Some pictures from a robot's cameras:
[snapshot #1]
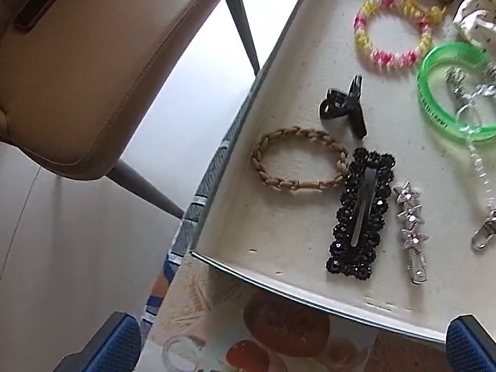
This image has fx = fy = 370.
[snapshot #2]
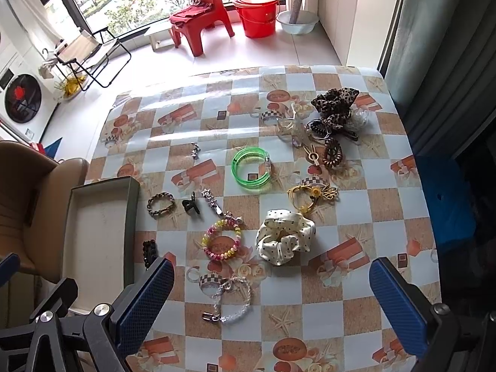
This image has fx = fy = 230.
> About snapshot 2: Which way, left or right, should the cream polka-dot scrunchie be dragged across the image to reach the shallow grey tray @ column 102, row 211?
Left.
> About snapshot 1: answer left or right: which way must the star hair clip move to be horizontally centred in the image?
Left.
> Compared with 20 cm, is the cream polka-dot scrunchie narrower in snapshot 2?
Yes.
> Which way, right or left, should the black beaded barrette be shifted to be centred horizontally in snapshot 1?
Left.
